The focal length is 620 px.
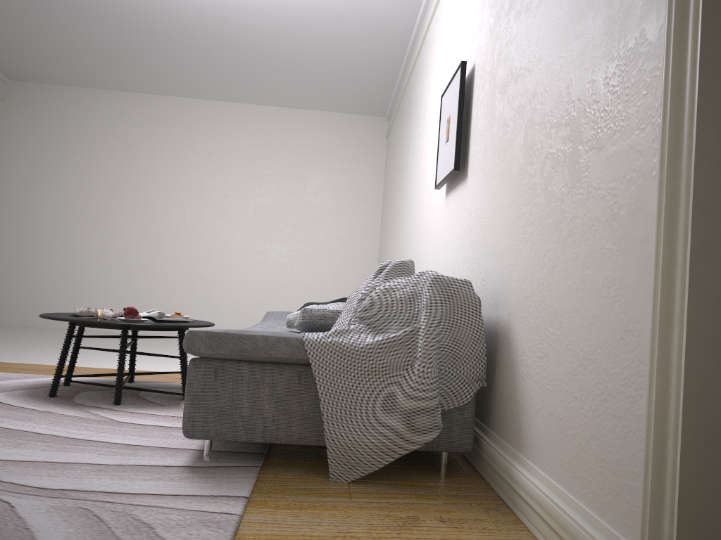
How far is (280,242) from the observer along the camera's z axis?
8466 millimetres

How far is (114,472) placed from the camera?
2.09 metres

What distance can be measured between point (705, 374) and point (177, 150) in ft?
26.9

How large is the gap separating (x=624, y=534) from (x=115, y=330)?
800cm

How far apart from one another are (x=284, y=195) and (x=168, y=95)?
2046 mm

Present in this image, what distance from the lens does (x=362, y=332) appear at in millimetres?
2348

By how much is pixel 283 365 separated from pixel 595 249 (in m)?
1.22

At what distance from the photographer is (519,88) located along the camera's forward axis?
7.77ft

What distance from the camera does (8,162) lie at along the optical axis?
8.18 meters

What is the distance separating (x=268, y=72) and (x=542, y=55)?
5683mm

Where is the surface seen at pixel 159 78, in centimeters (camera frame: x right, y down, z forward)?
(-280, -238, 772)

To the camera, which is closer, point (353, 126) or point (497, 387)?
point (497, 387)

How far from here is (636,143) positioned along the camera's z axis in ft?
4.63

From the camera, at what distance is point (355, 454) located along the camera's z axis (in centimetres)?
218

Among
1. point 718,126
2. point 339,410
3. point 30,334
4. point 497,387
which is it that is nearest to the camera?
point 718,126

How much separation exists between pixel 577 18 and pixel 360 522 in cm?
160

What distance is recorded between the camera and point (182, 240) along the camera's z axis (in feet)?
27.4

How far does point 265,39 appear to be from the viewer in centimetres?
631

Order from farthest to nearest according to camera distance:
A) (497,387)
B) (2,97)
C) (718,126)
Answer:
(2,97), (497,387), (718,126)

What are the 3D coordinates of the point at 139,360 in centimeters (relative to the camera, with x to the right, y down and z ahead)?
(-212, 77, 538)

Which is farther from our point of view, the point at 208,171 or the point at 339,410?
the point at 208,171

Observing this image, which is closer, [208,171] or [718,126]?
[718,126]

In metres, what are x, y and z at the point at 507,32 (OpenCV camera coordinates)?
(0.51, -1.00, 2.62)
